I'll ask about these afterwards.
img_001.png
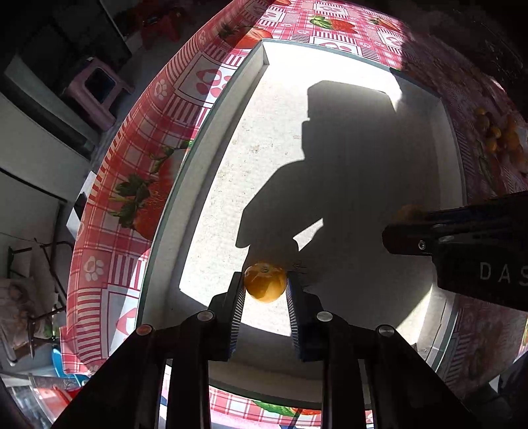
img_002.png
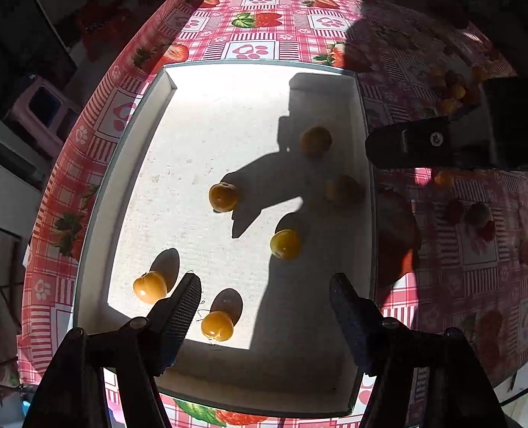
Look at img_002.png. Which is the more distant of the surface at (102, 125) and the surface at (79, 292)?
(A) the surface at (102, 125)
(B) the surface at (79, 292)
(A) the surface at (102, 125)
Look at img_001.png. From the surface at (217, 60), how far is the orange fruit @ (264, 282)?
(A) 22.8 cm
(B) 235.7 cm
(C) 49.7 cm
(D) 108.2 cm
(A) 22.8 cm
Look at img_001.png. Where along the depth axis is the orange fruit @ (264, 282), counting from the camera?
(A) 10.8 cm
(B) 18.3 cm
(A) 10.8 cm
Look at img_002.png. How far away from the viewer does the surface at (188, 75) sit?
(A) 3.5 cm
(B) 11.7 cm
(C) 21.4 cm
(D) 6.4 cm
(C) 21.4 cm
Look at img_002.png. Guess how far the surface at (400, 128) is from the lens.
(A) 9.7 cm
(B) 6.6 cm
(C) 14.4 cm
(B) 6.6 cm
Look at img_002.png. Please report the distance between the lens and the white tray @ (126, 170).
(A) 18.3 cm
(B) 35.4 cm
(A) 18.3 cm
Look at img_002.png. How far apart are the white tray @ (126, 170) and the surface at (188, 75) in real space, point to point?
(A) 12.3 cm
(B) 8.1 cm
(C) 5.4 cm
(A) 12.3 cm
